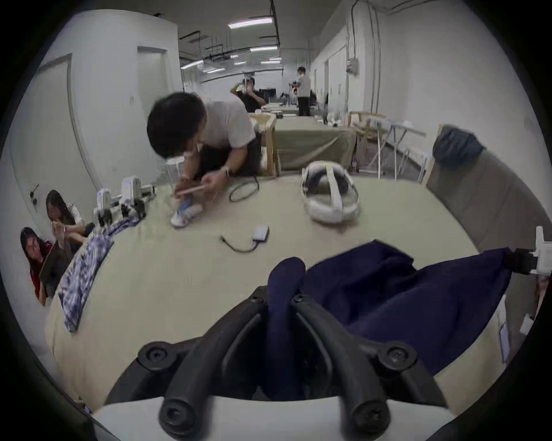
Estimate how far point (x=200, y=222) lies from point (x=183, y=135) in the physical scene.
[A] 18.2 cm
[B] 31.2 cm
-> B
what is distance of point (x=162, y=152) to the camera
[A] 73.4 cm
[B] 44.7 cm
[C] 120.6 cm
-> B
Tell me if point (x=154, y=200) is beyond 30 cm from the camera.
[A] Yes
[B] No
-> A
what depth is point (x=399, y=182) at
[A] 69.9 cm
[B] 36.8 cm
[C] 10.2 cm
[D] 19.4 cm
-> A
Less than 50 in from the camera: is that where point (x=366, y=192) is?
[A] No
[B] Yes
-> B
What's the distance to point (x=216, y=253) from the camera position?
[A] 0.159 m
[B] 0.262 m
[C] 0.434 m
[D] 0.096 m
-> C
